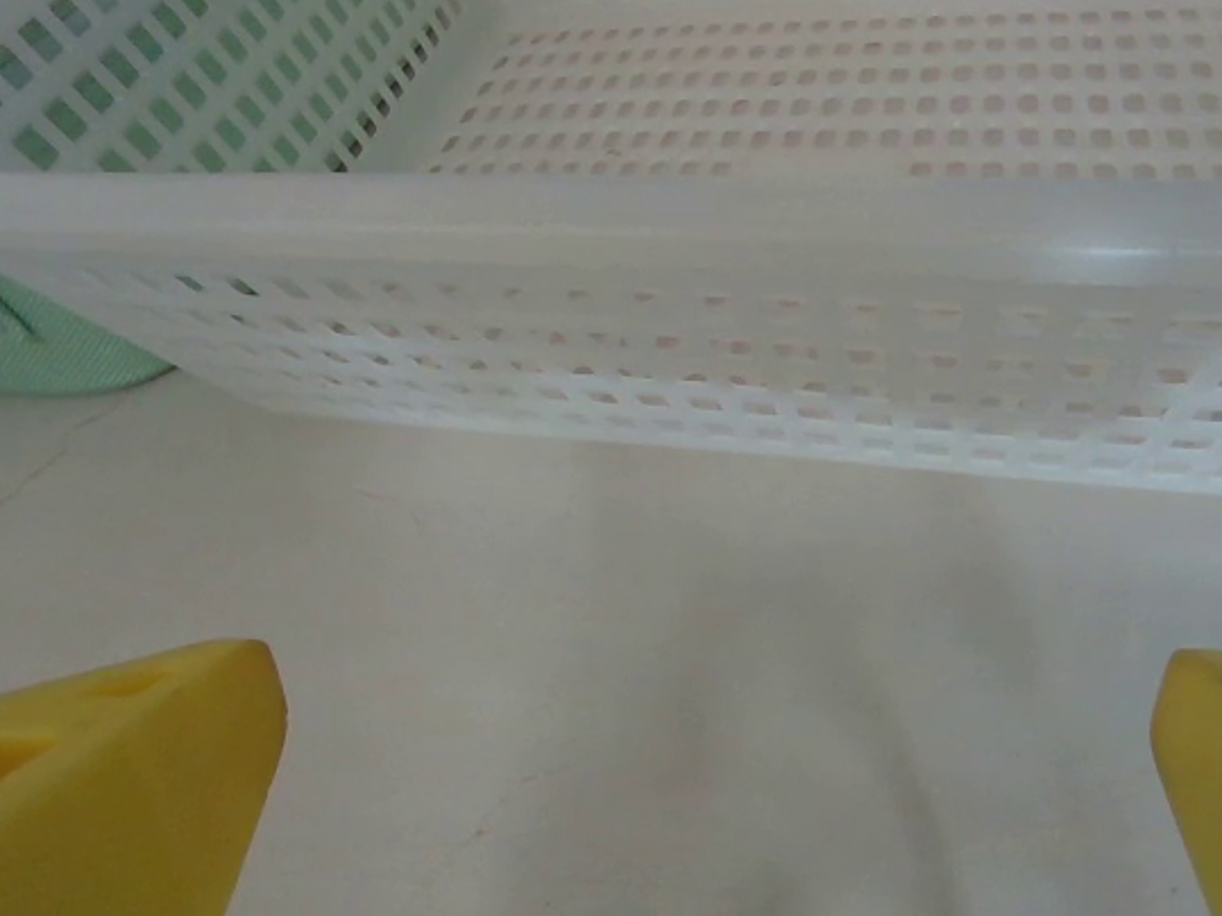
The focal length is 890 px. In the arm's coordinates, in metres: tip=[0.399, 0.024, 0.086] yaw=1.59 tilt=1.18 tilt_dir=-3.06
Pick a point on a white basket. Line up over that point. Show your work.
White basket: pixel (991, 150)
Spot straight below the gripper: (783, 856)
Error right in the image ≈ 0.066 m
Error up in the image ≈ 0.171 m
Image right, in the arm's axes = (cos(yaw), sin(yaw)) = (cos(1.59), sin(1.59)) = (-0.019, 1.000)
Image up, in the arm's axes = (-sin(yaw), cos(yaw)) = (-1.000, -0.019)
Move = error right × image right + error up × image up = 0.066 × (-0.019, 1.000) + 0.171 × (-1.000, -0.019) = (-0.172, 0.063) m
Goal = tip + move = (0.399, 0.024) + (-0.172, 0.063) = (0.227, 0.087) m
Distance to move = √((-0.172)² + 0.063²) = 0.183 m
Already lined up (within 0.02 m)? 0.183 ≥ 0.02, so no
